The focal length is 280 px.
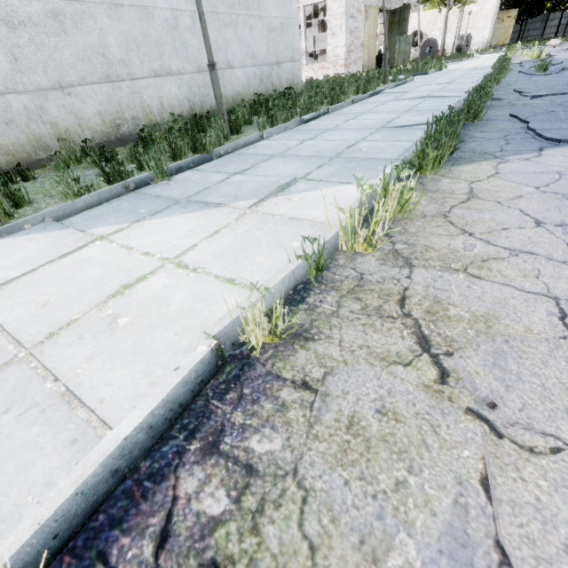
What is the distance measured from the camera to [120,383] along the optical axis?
1.33 m

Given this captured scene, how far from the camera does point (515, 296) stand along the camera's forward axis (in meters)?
1.50

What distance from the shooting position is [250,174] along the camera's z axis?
12.6 feet

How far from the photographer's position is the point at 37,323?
5.78 feet

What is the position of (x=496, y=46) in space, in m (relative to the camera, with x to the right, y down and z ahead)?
(33.26, -37.15, 44.44)

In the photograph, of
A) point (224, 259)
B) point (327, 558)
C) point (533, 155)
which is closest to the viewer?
point (327, 558)

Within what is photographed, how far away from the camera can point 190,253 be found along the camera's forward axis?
7.43 feet

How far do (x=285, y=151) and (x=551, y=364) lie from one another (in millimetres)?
4506

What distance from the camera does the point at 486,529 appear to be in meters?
0.80

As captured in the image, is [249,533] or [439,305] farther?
[439,305]

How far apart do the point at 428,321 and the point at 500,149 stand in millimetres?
3421

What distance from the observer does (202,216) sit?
284 cm

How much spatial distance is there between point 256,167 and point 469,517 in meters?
4.16

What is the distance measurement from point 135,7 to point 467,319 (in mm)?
9365

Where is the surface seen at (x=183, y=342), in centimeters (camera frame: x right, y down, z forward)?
(-53, 31, 150)

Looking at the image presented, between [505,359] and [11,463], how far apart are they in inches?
77.2

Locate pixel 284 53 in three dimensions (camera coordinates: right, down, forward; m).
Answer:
(0.02, -8.96, 11.05)

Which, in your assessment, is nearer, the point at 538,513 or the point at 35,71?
the point at 538,513

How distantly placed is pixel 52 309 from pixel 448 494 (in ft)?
7.56

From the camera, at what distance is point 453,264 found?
5.82 ft

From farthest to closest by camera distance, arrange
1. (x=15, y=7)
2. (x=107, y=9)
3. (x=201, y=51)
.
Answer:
(x=201, y=51), (x=107, y=9), (x=15, y=7)

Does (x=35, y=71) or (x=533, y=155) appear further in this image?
(x=35, y=71)

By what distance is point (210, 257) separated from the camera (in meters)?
2.17
